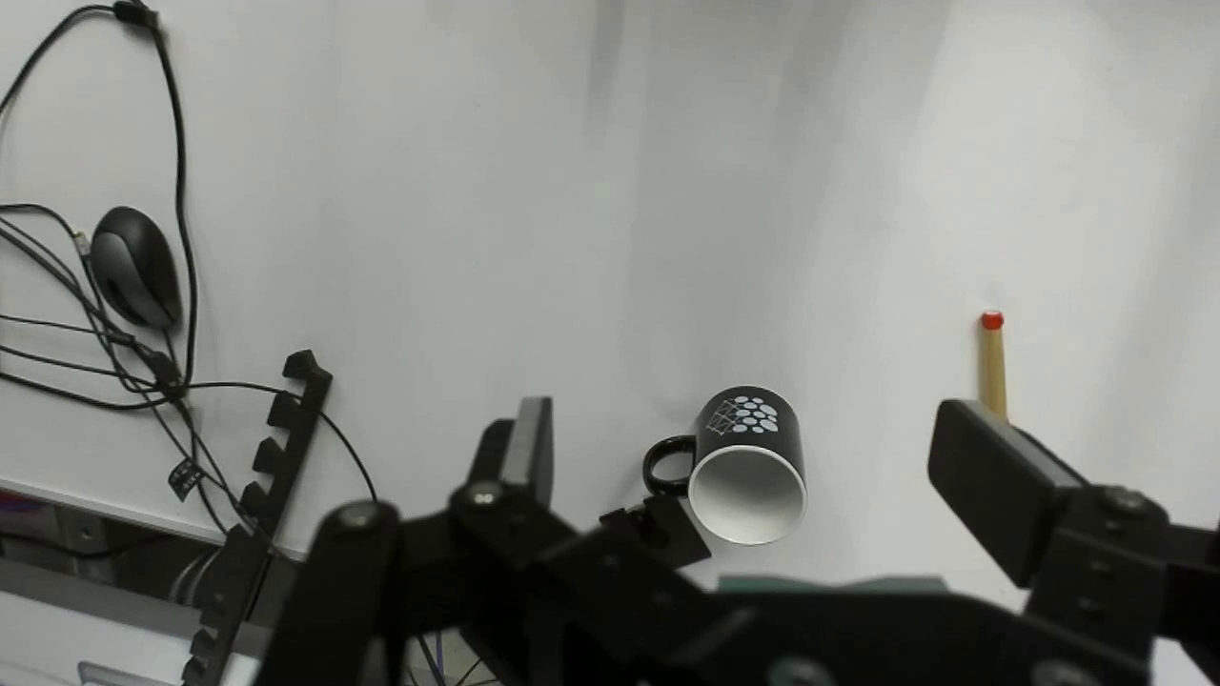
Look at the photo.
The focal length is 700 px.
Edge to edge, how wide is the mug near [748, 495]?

It measures about 10.5 centimeters.

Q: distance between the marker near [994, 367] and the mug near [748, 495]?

Straight line: 20.9 centimeters.

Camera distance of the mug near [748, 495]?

Maybe 52.0 centimeters.

